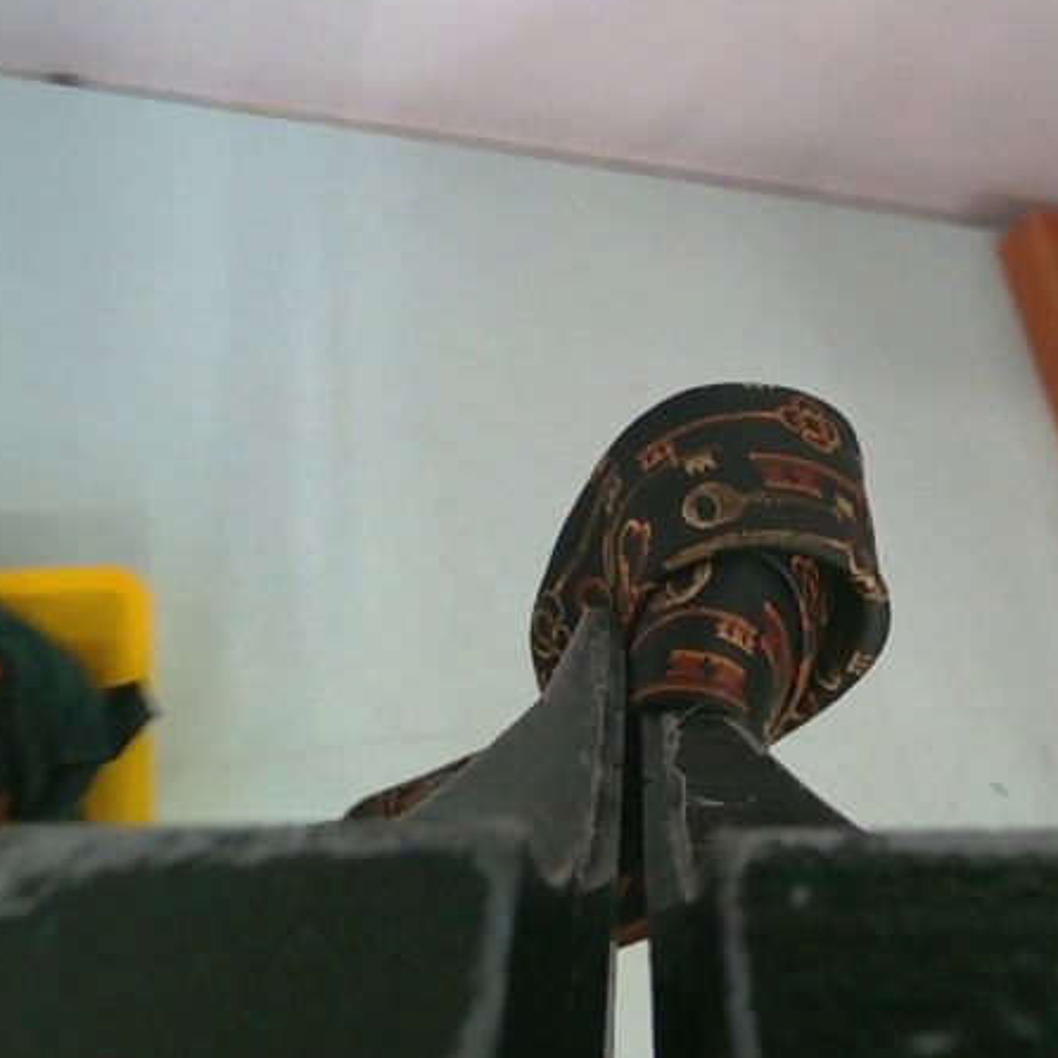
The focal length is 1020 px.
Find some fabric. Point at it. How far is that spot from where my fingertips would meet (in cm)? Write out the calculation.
Where the fingertips would meet: pixel (637, 640), depth ≈ 14.9 cm
Fabric: pixel (712, 542), depth ≈ 12.7 cm
Forward = object depth - fingertip depth = 12.7 - 14.9 = -2.2 cm
Right of the fingertips ≈ 1.0 cm
Down from the fingertips ≈ -1.5 cm
Distance = sqrt(forward^2 + right^2 + down^2) = sqrt((-2.2)^2 + 1.0^2 + (-1.5)^2) = 2.8 cm
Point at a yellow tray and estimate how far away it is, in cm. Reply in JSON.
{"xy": [84, 601], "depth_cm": 43.9}
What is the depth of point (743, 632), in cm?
12.2
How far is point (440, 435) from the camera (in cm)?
60.0
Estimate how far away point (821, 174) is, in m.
0.79
